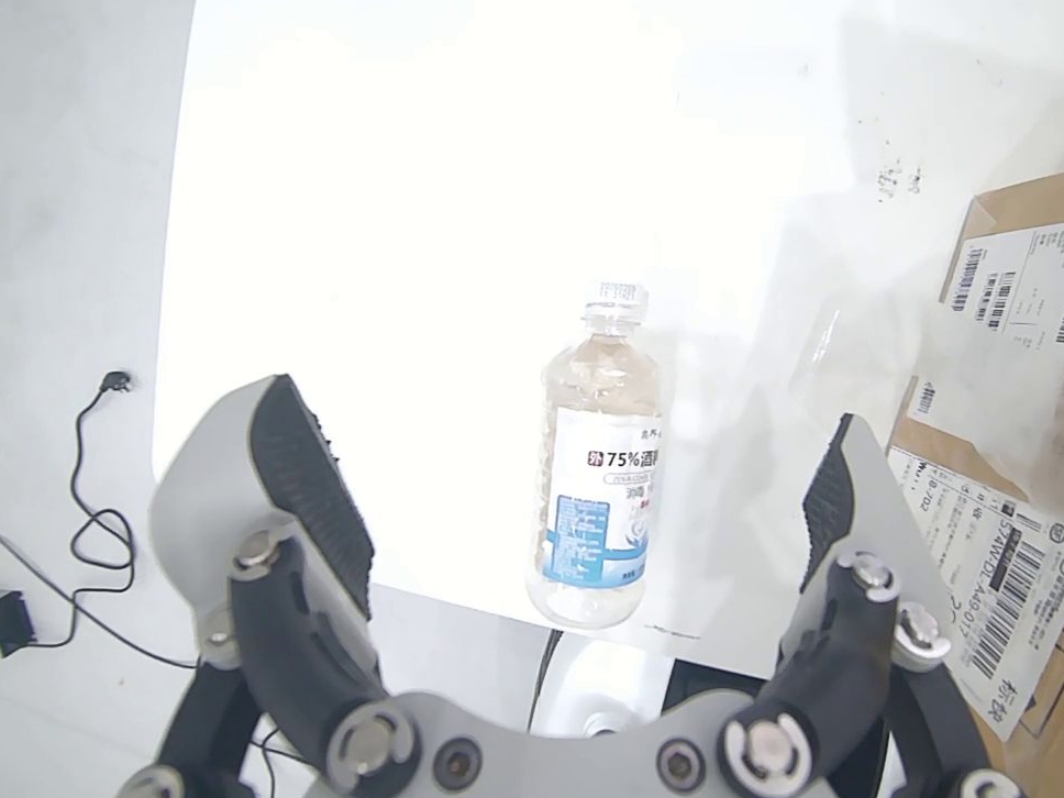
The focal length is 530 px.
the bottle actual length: 7.1 inches
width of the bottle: 2.5 inches
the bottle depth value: 10.1 inches
